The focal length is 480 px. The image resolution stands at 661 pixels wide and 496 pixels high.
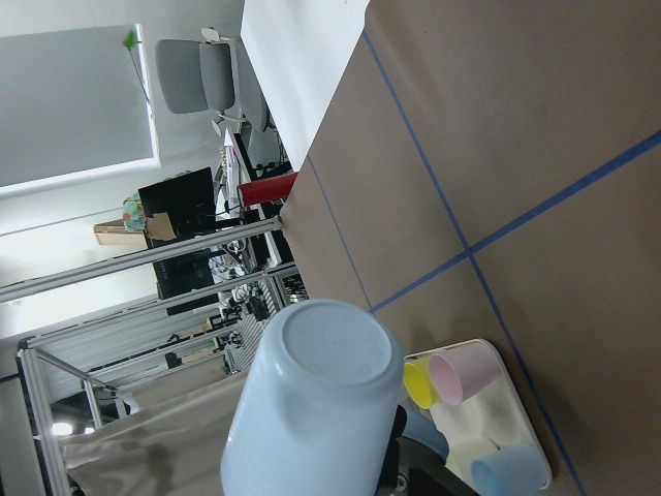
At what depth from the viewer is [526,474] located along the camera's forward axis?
631 millimetres

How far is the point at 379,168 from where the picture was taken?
853 millimetres

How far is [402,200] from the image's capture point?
814 millimetres

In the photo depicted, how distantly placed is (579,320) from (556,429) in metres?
0.176

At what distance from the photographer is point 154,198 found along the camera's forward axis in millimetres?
2078

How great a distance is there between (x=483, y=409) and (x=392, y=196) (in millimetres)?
379

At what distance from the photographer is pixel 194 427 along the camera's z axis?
5.686 ft

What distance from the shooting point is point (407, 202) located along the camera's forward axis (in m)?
0.801

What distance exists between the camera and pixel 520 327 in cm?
63.3

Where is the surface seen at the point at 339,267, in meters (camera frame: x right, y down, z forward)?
(0.018, 0.050, 1.156)

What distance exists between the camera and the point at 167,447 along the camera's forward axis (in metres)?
1.688

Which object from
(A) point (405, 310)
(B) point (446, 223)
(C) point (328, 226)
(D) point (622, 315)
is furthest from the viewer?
(C) point (328, 226)

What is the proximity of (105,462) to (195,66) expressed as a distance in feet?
7.230

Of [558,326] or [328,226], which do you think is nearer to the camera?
[558,326]

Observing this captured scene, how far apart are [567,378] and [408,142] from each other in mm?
403

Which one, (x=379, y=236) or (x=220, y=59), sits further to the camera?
(x=220, y=59)

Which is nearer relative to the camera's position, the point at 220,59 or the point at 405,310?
the point at 405,310

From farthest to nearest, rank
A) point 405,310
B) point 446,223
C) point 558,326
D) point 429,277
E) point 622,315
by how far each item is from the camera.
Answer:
point 405,310, point 429,277, point 446,223, point 558,326, point 622,315

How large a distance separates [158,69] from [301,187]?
6.564ft

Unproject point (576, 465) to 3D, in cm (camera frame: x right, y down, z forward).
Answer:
(31.2, 27.9, 60.5)

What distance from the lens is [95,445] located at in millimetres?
1633

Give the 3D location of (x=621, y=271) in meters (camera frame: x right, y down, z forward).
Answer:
(0.289, 0.025, 0.476)

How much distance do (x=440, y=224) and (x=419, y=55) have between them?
0.247 meters
